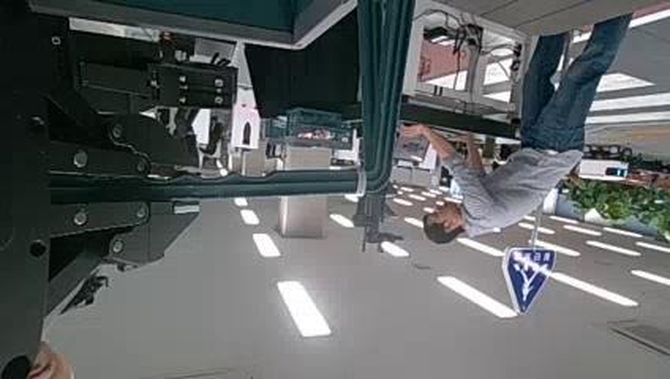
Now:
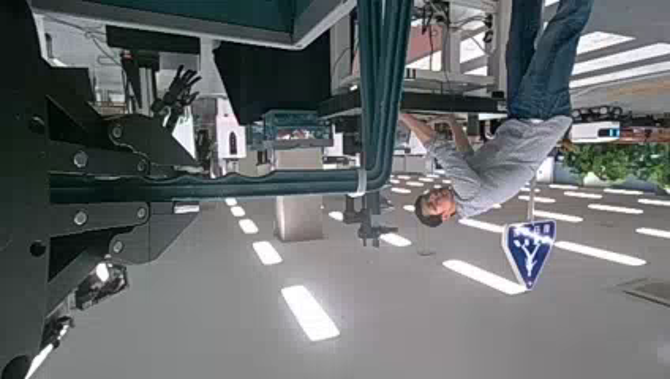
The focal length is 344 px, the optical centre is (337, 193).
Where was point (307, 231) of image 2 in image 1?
[307, 229]
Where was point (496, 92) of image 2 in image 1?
[515, 119]
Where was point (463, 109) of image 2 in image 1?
[482, 131]
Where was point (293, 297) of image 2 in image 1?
[288, 292]
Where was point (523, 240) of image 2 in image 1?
[523, 265]
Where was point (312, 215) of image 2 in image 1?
[314, 214]
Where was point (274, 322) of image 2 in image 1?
[267, 314]
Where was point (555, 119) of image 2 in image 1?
[569, 152]
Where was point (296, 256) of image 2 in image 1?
[294, 252]
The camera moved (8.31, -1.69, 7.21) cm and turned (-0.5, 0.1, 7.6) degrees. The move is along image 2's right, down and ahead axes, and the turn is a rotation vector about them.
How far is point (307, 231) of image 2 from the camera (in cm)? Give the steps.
Same point in image 1: (307, 229)
Lens distortion: small
With the camera's turn undone = (307, 229) rotated by (0.5, -0.1, -7.6) degrees = (311, 230)
Disparity in x = 311 − 307 = 4 px, too small to triangulate
Depth by eye ≈ 612.6 cm
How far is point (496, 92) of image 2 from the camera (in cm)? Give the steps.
Same point in image 1: (515, 119)
Lens distortion: small
With the camera's turn undone = (515, 119) rotated by (0.5, -0.1, -7.6) degrees = (503, 93)
Disparity in x = 503 − 496 = 7 px, too small to triangulate
Depth by eye ≈ 213.4 cm
